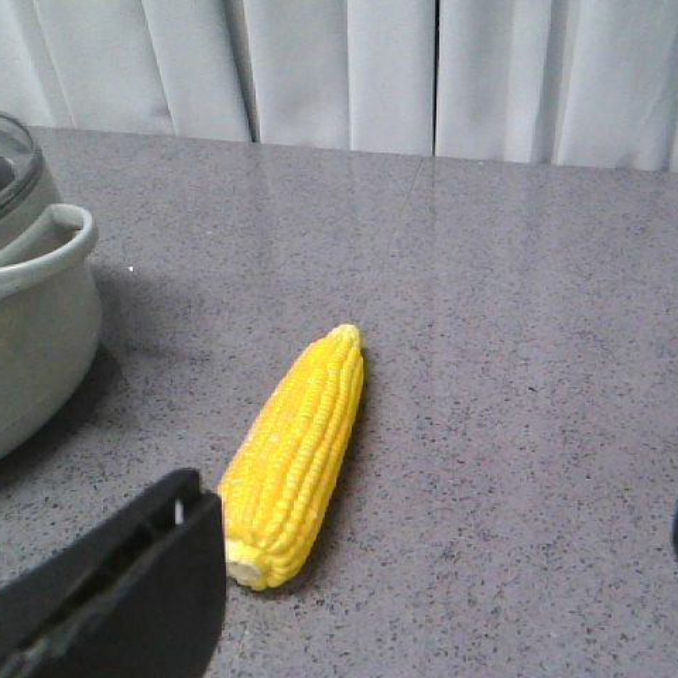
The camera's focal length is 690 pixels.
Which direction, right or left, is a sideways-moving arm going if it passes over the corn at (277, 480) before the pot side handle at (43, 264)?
Left.
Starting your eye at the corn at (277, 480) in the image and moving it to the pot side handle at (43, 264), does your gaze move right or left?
Left.
